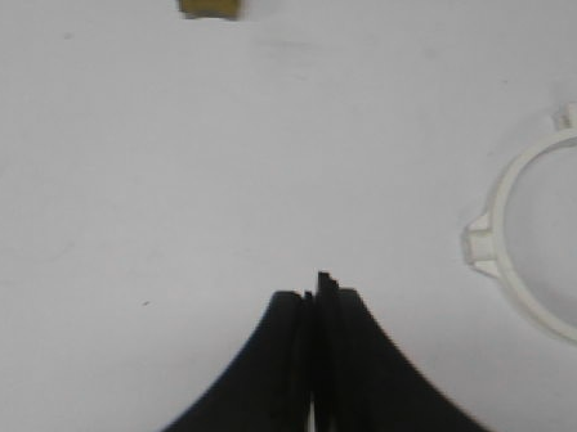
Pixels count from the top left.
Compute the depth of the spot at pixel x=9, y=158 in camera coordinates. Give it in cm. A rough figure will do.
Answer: 36
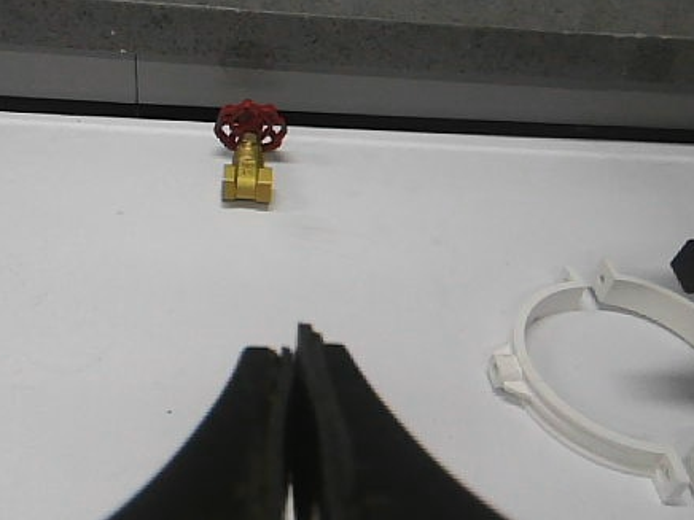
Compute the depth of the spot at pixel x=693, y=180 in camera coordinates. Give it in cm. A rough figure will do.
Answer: 63
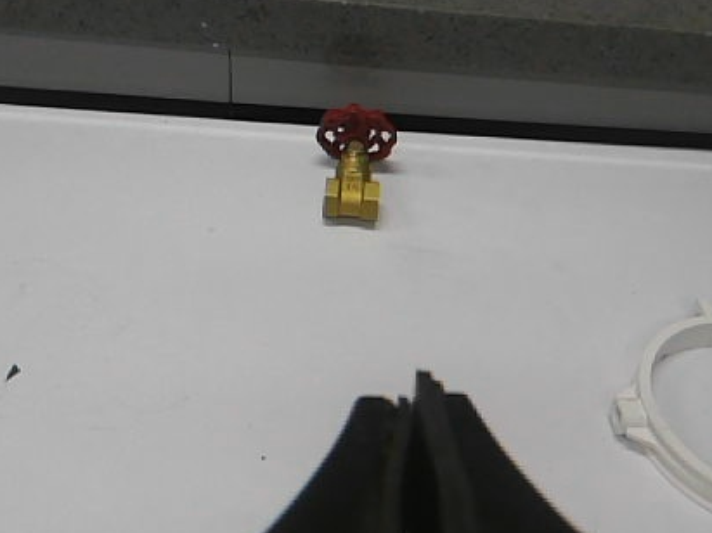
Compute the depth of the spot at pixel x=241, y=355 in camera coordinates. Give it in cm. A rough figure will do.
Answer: 45
